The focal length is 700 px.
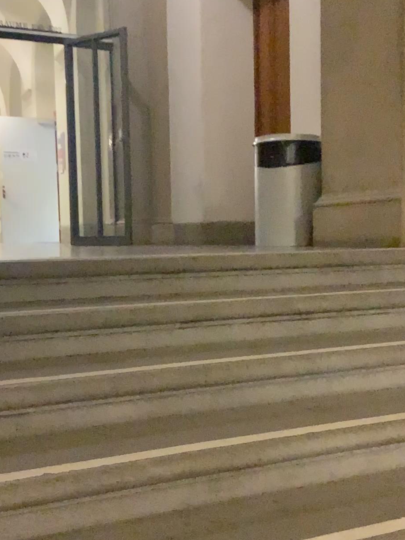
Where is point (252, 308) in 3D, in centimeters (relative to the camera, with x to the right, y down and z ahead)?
(19, 15, 269)

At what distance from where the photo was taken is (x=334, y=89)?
156 inches

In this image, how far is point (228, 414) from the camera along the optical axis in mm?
2071

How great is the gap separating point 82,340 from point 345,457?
89 centimetres

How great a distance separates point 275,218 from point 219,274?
172 centimetres

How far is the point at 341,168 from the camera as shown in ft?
13.0

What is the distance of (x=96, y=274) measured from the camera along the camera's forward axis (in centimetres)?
266

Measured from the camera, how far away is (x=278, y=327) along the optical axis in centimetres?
257

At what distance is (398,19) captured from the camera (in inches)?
136

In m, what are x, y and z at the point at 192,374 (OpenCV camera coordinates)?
(-0.03, 0.33, 2.21)

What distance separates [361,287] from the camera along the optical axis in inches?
116

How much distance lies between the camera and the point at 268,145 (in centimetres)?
456

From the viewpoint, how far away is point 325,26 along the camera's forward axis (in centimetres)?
396

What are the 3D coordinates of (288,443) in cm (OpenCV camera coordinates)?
(24, 49, 196)

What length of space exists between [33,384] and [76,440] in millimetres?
224
